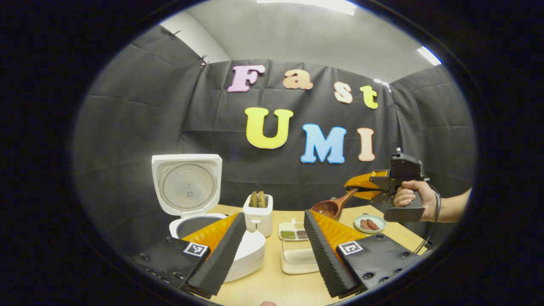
1. Check whether the distance from the camera to the point at (x=381, y=122) exceeds 60 inches.
no
2. Does the white chopstick holder sit beyond the 12 inches mark from the camera?
yes
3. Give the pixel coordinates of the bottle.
bottle not visible
4. How far away does the point at (x=367, y=210) sit from the point where this was shot (inches)?
29.0
